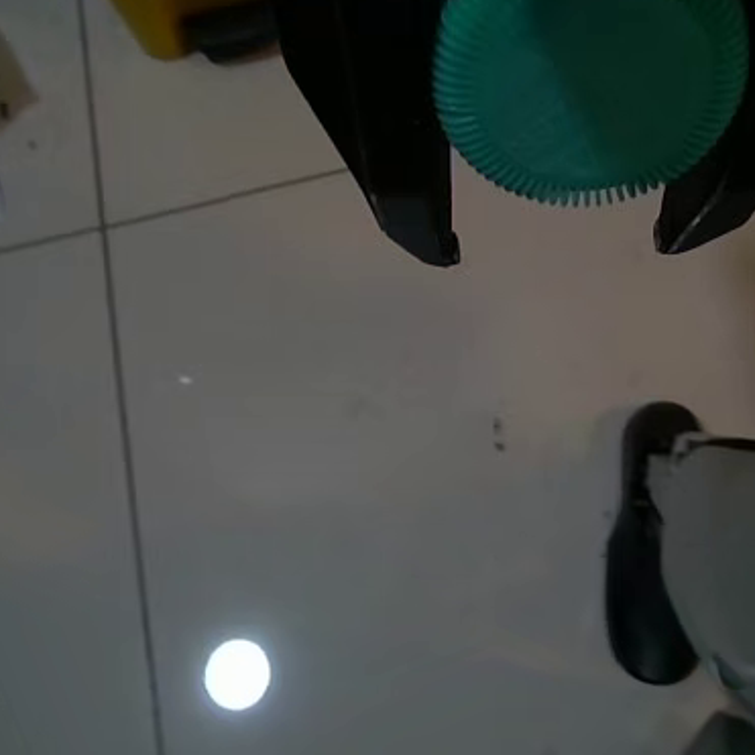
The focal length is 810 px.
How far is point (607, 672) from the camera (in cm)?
57.6
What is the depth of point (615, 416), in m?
0.622
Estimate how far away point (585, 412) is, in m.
0.623
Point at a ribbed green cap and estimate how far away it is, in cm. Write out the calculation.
Pixel: (591, 43)
Opposite edges: (438, 28), (745, 28)
Size in pixels = 745 − 438 = 307 px
Real size ≈ 2.7 cm
Distance = focal length × real size ÷ size in pixels = 810 × 2.7 ÷ 307 = 7.1 cm
